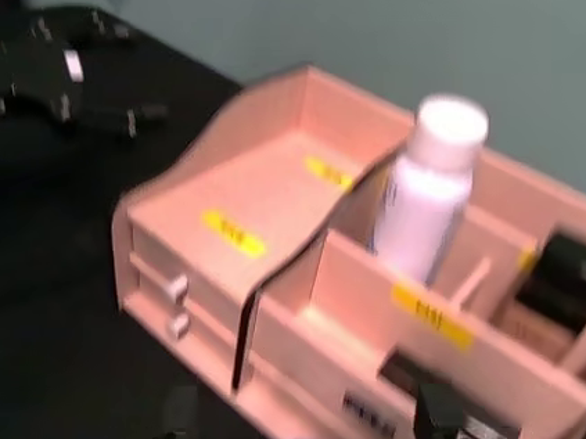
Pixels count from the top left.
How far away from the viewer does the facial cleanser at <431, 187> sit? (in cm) Approximately 27.1 cm
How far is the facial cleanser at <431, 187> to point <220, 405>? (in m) Approximately 0.184 m
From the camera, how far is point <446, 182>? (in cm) Approximately 27.0 cm
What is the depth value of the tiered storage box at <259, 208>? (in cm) Approximately 36.1 cm
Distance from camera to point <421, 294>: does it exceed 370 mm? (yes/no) No
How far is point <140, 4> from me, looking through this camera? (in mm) Approximately 771 mm
